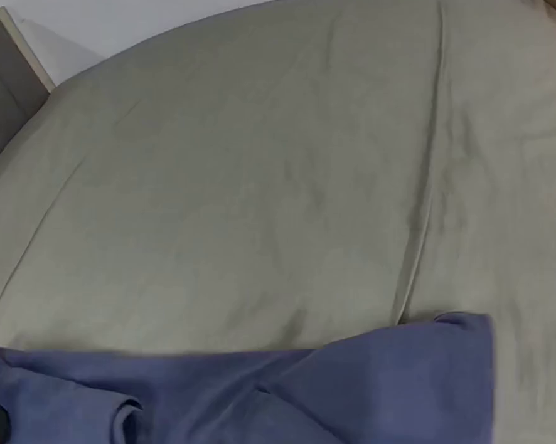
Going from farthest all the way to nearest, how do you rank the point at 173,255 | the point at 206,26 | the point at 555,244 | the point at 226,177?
the point at 206,26, the point at 226,177, the point at 173,255, the point at 555,244

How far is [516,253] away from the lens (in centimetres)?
22.2

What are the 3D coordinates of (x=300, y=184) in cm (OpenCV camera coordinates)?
(2.0, -3.5, 32.6)

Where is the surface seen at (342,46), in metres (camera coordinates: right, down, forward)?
(0.093, -0.283, 0.526)

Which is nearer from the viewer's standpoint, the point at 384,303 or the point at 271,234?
the point at 384,303

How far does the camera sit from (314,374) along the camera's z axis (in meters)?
0.198

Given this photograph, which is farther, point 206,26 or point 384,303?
point 206,26

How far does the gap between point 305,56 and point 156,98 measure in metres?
0.252

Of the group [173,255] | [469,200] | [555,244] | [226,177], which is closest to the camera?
[555,244]

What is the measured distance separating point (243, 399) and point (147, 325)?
0.354 feet

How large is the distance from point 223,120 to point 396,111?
0.209m

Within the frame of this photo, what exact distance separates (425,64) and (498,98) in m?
0.117

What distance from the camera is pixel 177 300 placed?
0.275 meters

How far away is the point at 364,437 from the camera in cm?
15.9

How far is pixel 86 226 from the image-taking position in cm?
39.1

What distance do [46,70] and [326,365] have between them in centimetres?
136.7

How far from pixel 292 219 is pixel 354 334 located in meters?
0.116

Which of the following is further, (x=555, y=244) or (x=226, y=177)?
(x=226, y=177)

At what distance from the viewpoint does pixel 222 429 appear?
0.656 feet

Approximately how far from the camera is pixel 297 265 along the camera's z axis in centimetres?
26.6

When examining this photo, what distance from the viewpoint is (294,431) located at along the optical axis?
0.581ft

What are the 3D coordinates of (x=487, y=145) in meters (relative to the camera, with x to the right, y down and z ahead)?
(0.196, -0.083, 0.302)

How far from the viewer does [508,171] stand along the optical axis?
0.906 feet
